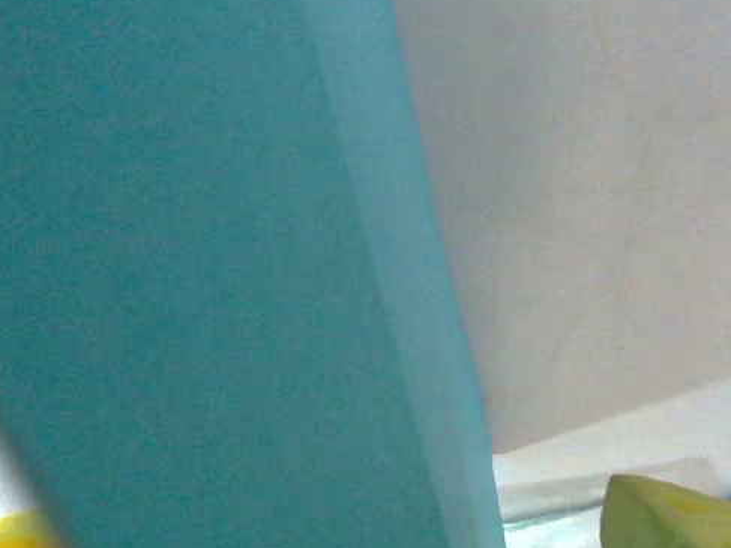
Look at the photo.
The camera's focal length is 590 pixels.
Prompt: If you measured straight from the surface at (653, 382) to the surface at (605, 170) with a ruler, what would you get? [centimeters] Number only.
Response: 7.3

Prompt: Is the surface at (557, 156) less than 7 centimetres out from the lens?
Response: no

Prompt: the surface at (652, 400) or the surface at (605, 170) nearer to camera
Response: surface at (605, 170)

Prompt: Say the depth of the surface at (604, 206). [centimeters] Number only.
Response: 16.7

